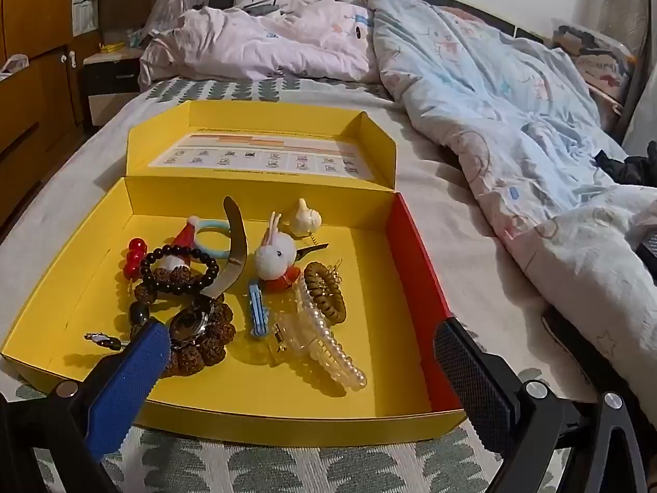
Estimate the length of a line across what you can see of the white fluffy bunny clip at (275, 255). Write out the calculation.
Actual size ~ 6.0 cm
Endpoints: (269, 221), (281, 290)
Size in pixels = sqrt((281 - 269)**2 + (290 - 221)**2) = 70 px
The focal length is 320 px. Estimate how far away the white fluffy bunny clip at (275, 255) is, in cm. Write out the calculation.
Distance from the camera = focal length * actual size / size in pixels = 320 * 6.0 / 70 = 27.4 cm
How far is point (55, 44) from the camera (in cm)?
92.0
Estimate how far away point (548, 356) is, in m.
0.25
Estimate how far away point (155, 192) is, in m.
0.35
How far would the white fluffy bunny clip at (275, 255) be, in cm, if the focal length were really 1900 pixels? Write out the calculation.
Distance from the camera = focal length * actual size / size in pixels = 1900 * 6.0 / 70 = 162.9 cm
